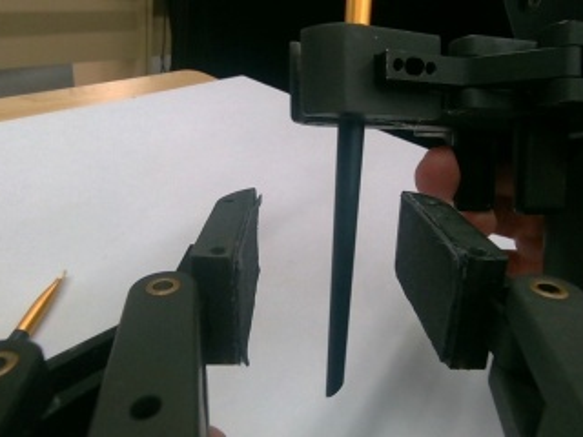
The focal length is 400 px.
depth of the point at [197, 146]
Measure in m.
About 0.375 m.

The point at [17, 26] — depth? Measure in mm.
About 1307 mm.

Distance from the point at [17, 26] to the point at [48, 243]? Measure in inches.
About 58.2 in.

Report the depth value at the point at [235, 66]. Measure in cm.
About 127.6 cm.

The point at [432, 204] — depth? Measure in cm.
About 9.8 cm.

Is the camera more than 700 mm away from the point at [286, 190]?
Nope.

